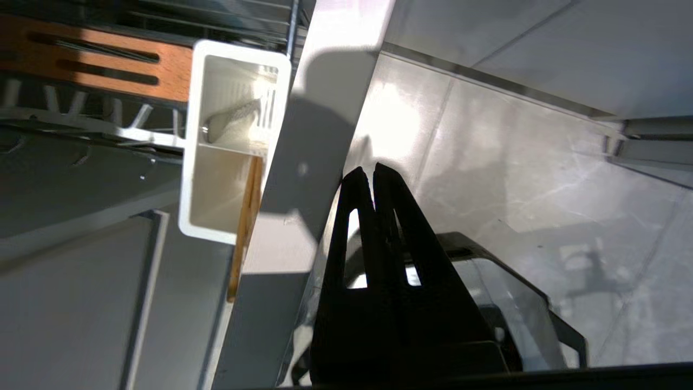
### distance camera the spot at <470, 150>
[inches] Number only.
33.8

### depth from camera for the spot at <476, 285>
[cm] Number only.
64.9

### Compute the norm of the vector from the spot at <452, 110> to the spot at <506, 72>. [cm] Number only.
18.8

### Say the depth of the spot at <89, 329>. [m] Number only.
0.391

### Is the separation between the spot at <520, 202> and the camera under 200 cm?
Yes

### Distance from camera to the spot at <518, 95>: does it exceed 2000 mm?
No

